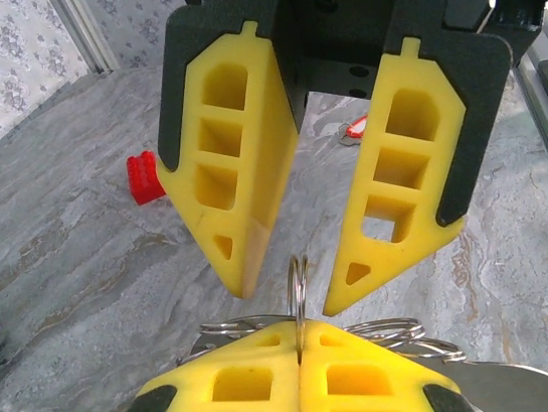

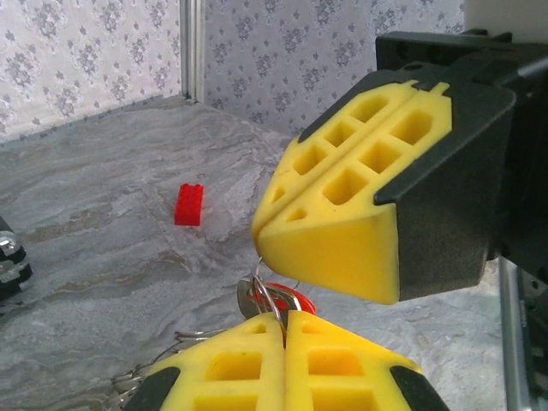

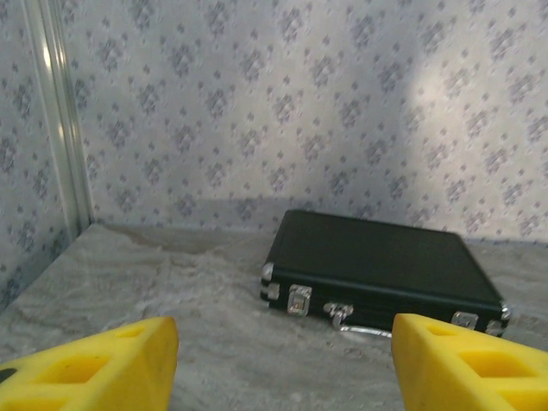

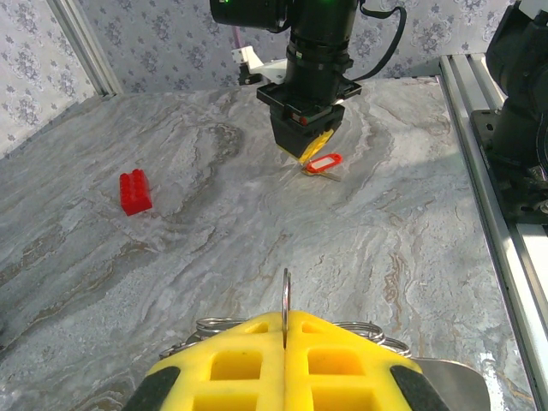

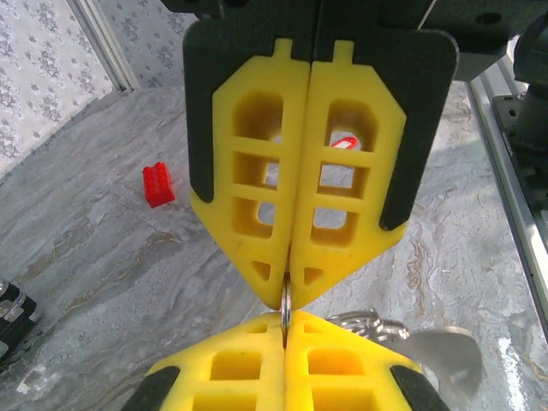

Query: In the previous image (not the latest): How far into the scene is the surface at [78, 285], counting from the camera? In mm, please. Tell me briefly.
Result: It's 341 millimeters away.
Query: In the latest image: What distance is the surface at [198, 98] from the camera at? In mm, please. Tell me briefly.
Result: That's 71 millimeters.
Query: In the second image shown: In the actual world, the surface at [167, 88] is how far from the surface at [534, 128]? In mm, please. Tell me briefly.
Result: approx 816 millimeters
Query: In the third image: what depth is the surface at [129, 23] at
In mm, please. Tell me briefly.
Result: I'd say 537 millimeters.
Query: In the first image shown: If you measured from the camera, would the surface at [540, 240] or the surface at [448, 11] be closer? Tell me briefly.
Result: The surface at [448, 11] is closer.
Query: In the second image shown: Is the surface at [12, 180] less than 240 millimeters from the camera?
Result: no
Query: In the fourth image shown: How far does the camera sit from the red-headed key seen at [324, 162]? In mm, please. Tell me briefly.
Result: The red-headed key seen at [324, 162] sits about 414 millimeters away.
